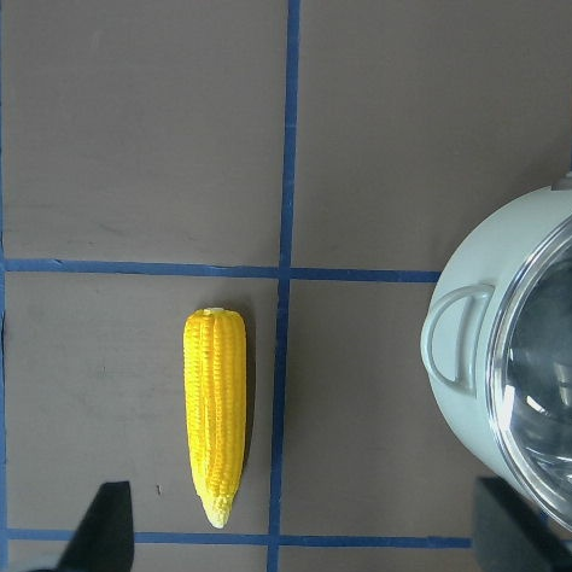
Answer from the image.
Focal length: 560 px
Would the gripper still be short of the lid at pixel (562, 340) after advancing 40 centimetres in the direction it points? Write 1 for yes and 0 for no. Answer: 0
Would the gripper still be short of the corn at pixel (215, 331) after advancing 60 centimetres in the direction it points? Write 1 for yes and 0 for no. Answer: 0
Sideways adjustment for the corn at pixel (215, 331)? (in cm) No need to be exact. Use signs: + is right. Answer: -4
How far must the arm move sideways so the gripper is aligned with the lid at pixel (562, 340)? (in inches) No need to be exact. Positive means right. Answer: +9
